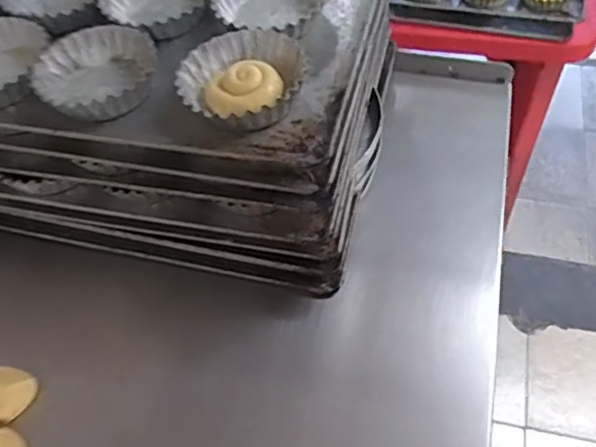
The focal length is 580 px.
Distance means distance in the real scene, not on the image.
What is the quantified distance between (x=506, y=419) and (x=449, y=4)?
2.900 feet

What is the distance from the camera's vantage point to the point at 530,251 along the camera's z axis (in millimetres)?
1581

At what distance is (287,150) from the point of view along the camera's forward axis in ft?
1.379

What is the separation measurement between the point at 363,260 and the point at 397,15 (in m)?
0.618

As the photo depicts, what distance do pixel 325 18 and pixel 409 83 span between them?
0.244 metres

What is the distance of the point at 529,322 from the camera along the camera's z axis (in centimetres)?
139.6

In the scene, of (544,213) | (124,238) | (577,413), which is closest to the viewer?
(124,238)

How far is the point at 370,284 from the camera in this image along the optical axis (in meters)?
0.597

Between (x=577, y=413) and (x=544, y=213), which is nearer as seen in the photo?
(x=577, y=413)

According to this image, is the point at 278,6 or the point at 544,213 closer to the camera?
the point at 278,6

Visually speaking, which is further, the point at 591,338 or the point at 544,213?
the point at 544,213

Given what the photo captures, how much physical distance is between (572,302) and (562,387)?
23.7cm

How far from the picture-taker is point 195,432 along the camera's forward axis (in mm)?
595

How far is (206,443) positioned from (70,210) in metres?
0.273

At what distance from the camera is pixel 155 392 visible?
60.1 cm

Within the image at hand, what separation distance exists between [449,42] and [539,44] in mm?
152

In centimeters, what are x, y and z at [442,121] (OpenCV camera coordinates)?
(17.8, -12.5, 70.8)

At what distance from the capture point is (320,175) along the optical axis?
1.456 feet

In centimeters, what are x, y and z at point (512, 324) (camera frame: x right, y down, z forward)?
(51.6, 24.3, 138.7)

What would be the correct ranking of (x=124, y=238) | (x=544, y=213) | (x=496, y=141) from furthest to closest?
(x=544, y=213)
(x=496, y=141)
(x=124, y=238)

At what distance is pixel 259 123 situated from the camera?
425mm

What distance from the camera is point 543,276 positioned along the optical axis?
148.8 cm

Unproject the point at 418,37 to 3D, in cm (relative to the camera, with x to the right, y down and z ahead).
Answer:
(21.8, -33.7, 104.8)
